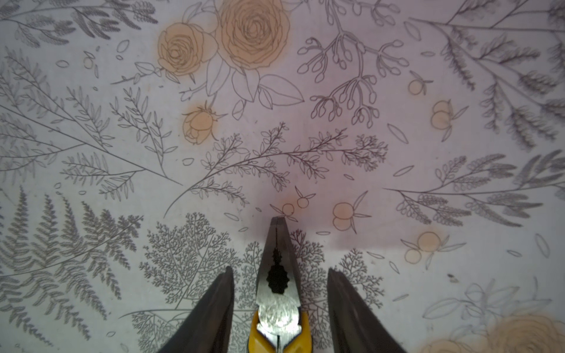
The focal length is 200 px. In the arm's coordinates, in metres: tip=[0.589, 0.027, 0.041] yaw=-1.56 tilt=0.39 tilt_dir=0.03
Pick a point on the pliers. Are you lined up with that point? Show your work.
Pliers: at (279, 334)
Going straight down, the gripper lands at: (279, 281)
Error right in the picture ≈ 0.000 m
Error up in the picture ≈ -0.026 m
Picture right, in the arm's axes = (cos(yaw), sin(yaw)) = (cos(-1.56), sin(-1.56)) = (0.011, -1.000)
Picture up, in the arm's axes = (-sin(yaw), cos(yaw)) = (1.000, 0.011)
Move = error right · picture right + error up · picture up = 0.000 · (0.011, -1.000) + (-0.026) · (1.000, 0.011) = (-0.026, 0.000) m
New position = tip + move = (0.589, 0.027) + (-0.026, 0.000) = (0.563, 0.027) m
Length of the move = √((-0.026)² + 0.000²) = 0.026 m
Lined up (within 0.02 m)? 0.026 ≥ 0.02, so no
